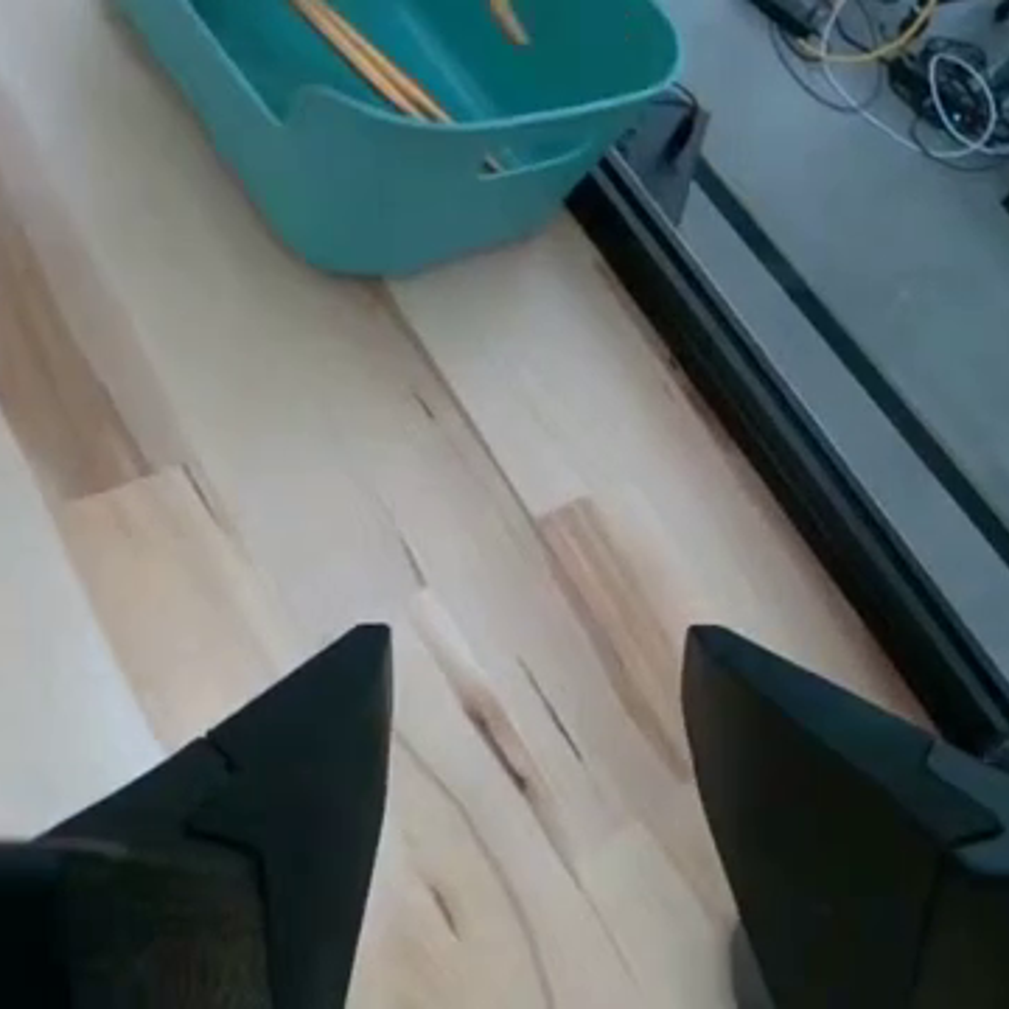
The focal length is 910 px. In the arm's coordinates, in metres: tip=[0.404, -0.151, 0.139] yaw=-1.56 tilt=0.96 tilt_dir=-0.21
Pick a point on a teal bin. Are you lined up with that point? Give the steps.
Teal bin: at (379, 191)
Going straight down, the gripper lands at: (329, 875)
Error right in the picture: about -0.012 m (as if seen from straight overhead; perspective puts the point's pixel right of the landing spot)
Error up in the picture: about 0.178 m
Picture right, in the arm's axes = (cos(yaw), sin(yaw)) = (cos(-1.56), sin(-1.56)) = (0.011, -1.000)
Picture up, in the arm's axes = (-sin(yaw), cos(yaw)) = (1.000, 0.011)
Move = error right * picture right + error up * picture up = -0.012 * (0.011, -1.000) + 0.178 * (1.000, 0.011) = (0.178, 0.014) m
Target = tip + move = (0.404, -0.151) + (0.178, 0.014) = (0.582, -0.137) m
Length of the move = sqrt(0.178^2 + 0.014^2) = 0.179 m
Lined up (within 0.02 m)? 0.179 >= 0.02, so no
